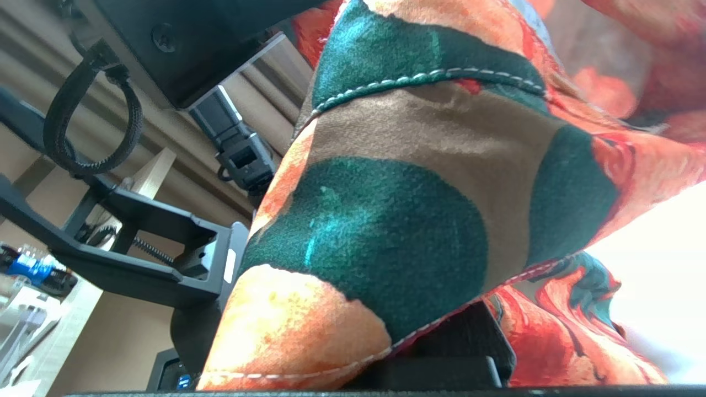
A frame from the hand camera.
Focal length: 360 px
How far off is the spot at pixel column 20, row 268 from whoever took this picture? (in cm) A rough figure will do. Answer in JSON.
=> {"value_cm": 101}
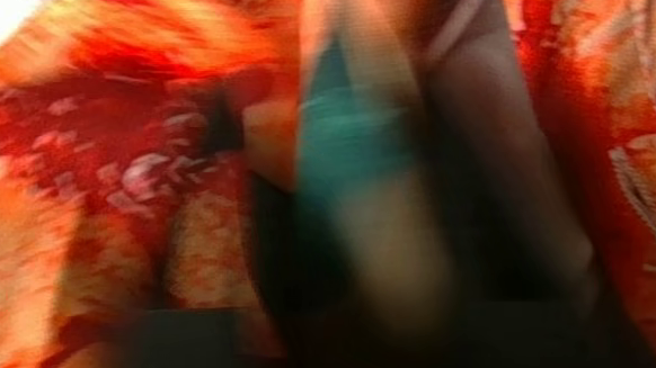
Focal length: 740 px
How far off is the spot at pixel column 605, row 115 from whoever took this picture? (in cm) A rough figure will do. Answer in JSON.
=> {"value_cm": 14}
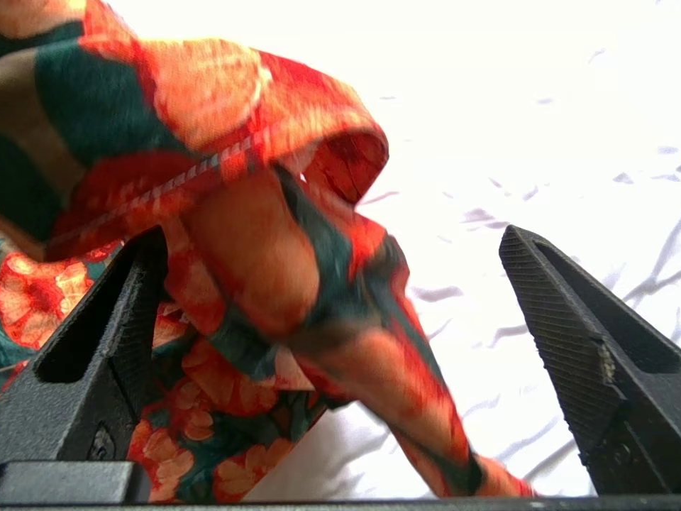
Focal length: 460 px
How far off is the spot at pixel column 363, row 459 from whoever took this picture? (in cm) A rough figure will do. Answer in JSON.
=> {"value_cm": 47}
